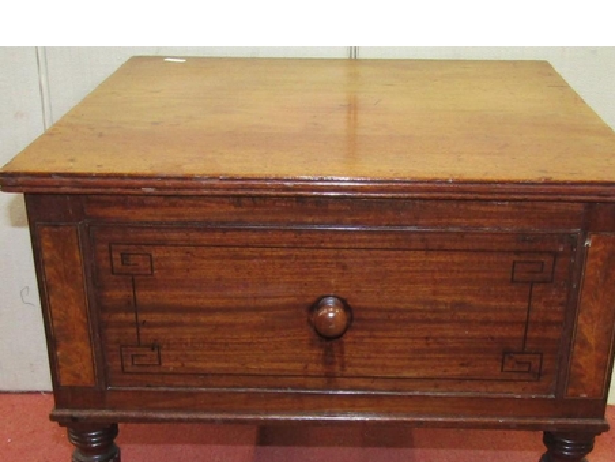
teleop here, will the round wooden knob located at (331, 316) fit between the pads at 0.09 m open? -> yes
how long the drawer located at (332, 307) is? In metres, please. -> ~0.40 m
